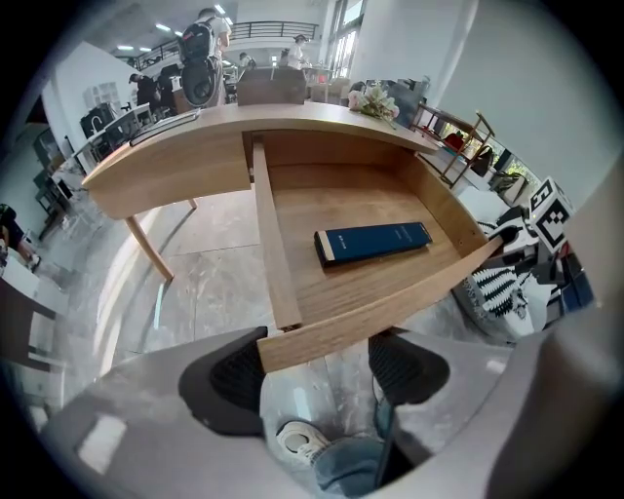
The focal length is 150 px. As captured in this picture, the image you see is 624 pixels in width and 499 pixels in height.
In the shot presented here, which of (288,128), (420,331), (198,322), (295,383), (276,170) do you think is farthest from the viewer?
(420,331)

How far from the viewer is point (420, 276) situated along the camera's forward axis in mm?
179

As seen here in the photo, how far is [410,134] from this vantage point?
0.877ft

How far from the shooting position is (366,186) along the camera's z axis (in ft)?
0.815

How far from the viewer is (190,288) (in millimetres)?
421

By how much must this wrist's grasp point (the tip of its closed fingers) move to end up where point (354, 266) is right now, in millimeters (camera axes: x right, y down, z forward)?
(36, -38, 59)

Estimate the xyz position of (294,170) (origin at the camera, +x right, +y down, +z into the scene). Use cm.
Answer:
(-4.1, -15.6, 25.2)

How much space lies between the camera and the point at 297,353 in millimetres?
69

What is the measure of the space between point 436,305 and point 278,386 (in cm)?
65.8

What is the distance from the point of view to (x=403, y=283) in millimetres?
170

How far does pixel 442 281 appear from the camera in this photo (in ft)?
0.326

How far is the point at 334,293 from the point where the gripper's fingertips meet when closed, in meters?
0.044

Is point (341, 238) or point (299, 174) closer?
point (341, 238)

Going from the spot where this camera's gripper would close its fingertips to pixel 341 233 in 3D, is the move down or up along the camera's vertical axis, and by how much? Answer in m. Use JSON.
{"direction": "up", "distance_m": 0.076}

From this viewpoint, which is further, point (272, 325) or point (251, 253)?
point (251, 253)

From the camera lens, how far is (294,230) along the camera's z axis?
0.605 feet

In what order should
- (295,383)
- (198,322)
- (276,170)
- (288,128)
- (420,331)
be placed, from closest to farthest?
(288,128)
(276,170)
(295,383)
(198,322)
(420,331)

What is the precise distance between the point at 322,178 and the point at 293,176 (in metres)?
0.051

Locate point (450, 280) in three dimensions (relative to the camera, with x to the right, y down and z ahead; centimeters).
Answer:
(11.8, 2.4, 10.2)

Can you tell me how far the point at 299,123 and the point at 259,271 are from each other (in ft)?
1.490

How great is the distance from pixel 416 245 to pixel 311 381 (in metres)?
0.432

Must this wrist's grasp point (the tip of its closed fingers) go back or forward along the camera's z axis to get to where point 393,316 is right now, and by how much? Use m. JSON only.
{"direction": "back", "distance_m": 0.021}

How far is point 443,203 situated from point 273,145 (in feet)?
1.096

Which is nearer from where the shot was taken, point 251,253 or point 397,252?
point 397,252

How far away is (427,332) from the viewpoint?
1.451 feet

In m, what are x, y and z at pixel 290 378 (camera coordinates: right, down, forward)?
(-0.075, 0.349, 0.332)

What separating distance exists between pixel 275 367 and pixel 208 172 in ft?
0.973
